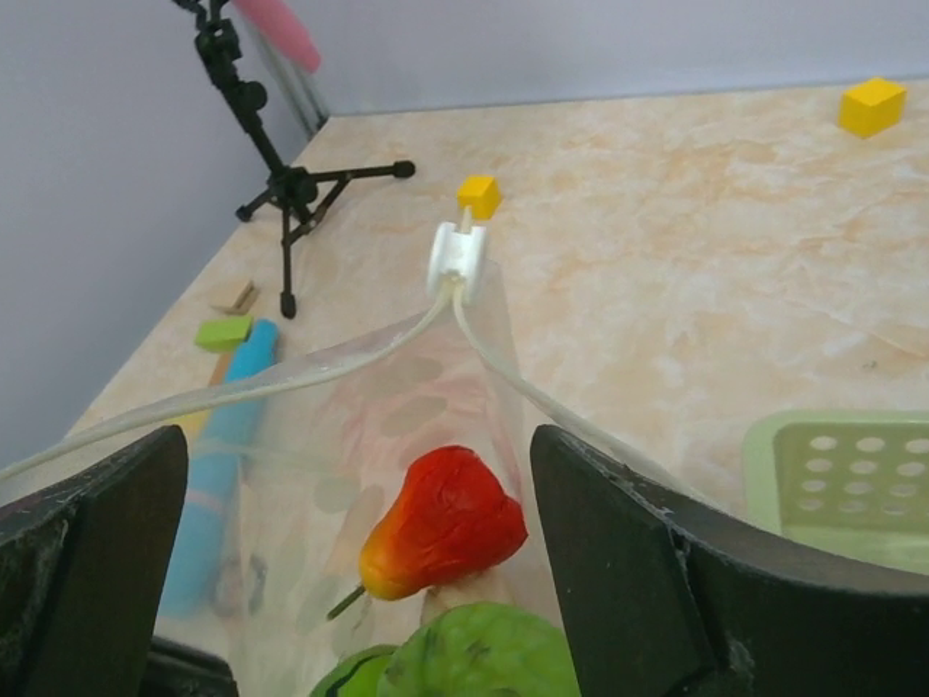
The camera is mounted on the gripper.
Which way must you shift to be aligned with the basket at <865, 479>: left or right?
right
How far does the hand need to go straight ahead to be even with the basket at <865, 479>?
4.3 cm
